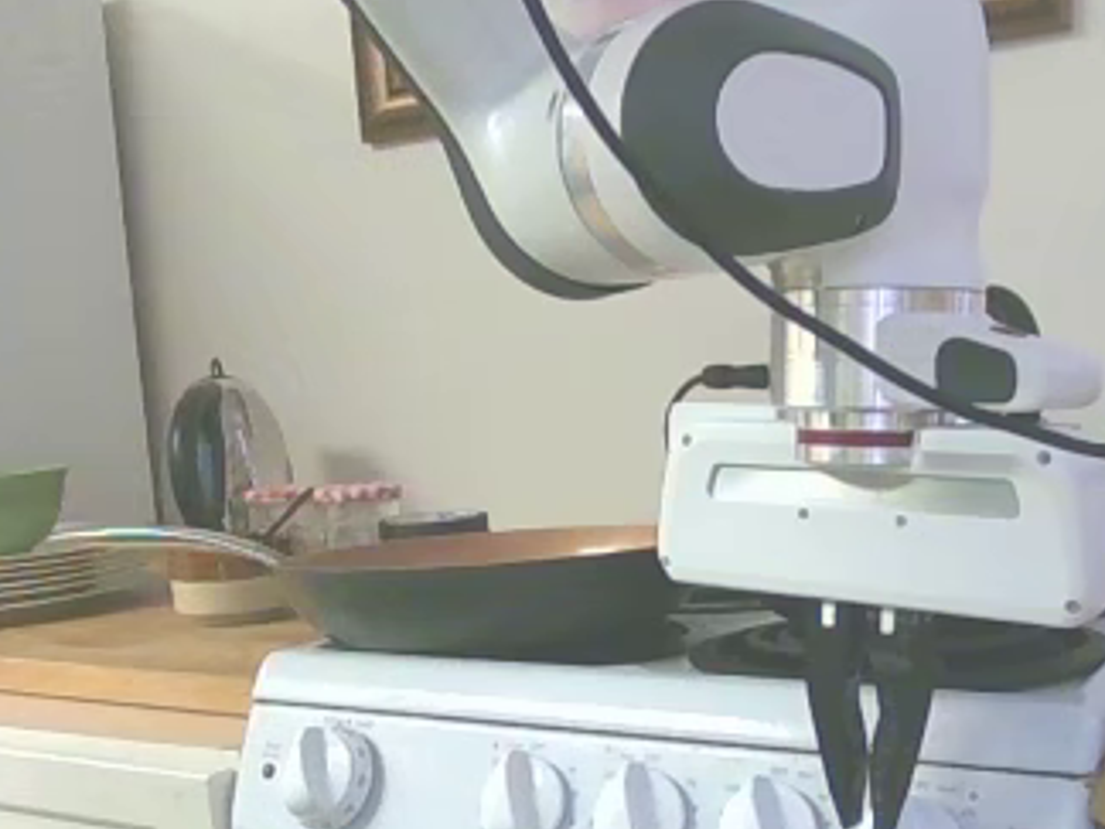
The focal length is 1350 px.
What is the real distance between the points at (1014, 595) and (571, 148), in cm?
22.9
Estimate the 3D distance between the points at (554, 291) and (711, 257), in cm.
11.9
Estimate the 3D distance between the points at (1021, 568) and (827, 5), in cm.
21.4
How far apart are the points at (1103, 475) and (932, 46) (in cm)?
16.9
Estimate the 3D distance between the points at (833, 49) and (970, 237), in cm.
9.9
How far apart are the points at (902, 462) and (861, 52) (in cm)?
15.2
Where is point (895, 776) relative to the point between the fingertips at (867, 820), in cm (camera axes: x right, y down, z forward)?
0.9, -2.1, -1.3
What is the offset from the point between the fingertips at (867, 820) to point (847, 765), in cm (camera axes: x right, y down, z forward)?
-1.0, -2.5, -0.9
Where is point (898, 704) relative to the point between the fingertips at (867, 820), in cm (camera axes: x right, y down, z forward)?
0.9, -5.2, -2.7
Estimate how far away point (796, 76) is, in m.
0.448
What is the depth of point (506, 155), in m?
0.519
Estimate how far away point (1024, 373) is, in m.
0.478
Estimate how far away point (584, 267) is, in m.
0.521
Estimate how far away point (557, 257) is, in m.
0.526
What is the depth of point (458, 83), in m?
0.523
